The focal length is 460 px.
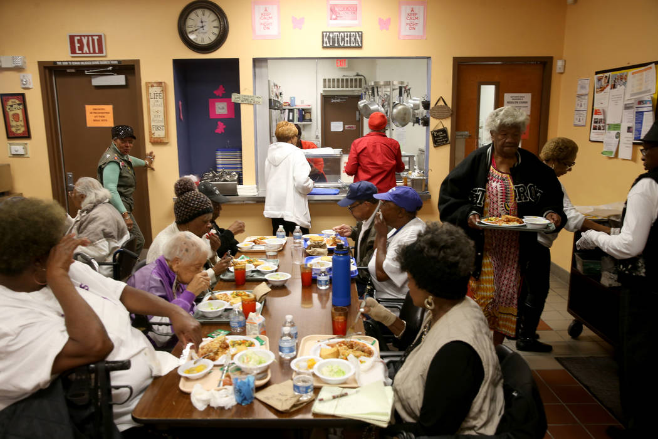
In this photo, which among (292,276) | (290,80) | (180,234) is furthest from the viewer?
(290,80)

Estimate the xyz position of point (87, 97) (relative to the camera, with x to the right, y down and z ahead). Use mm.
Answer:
(-2884, -1455, 5516)

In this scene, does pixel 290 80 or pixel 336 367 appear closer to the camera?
pixel 336 367

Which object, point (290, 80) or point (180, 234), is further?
point (290, 80)

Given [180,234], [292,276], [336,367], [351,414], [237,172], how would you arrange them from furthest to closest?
[237,172], [292,276], [180,234], [336,367], [351,414]

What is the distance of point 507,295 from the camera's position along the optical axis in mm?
2779

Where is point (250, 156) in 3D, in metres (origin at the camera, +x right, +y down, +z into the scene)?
(-0.93, -0.75, 5.49)

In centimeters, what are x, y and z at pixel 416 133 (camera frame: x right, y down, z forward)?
(139, -137, 734)

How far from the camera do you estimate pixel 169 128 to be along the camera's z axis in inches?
213

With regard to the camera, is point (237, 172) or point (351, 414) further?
point (237, 172)

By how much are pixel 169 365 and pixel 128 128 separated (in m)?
3.40

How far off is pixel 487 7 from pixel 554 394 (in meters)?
4.17

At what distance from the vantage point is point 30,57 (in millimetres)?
5285

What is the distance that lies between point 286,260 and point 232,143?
3159mm

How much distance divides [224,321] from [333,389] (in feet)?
2.54

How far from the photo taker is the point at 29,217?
1592 millimetres

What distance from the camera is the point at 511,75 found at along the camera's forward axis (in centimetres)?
541

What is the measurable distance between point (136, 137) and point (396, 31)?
10.8 ft

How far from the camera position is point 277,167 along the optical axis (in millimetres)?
4938

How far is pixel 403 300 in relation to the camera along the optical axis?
2.72 m

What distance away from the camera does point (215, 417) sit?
1.51 metres

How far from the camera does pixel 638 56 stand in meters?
3.94

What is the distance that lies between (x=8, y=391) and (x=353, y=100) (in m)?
6.29
